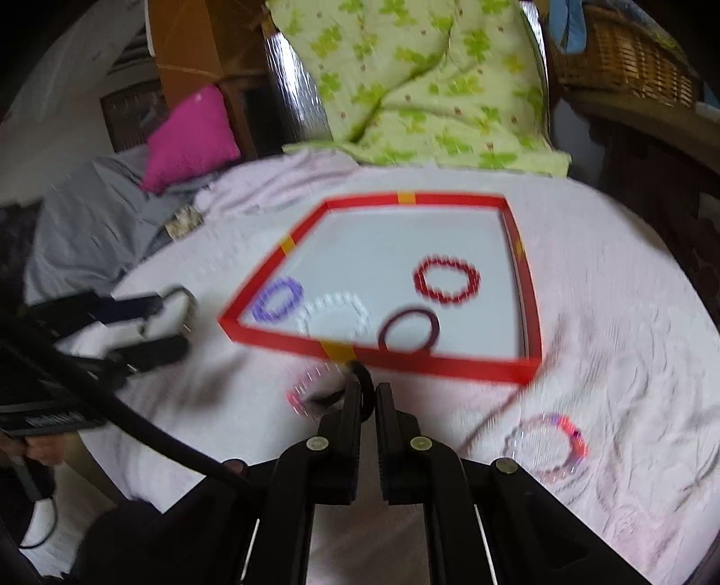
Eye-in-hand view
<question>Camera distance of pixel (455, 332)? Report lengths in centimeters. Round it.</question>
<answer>approx. 21cm</answer>
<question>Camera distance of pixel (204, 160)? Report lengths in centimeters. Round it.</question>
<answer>approx. 67cm</answer>
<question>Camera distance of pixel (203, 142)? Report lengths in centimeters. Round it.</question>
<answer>approx. 64cm</answer>
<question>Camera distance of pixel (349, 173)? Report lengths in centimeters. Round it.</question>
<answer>approx. 59cm</answer>
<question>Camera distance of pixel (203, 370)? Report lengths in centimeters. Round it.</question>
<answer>approx. 24cm</answer>
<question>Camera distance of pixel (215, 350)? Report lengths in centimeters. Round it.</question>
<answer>approx. 25cm</answer>
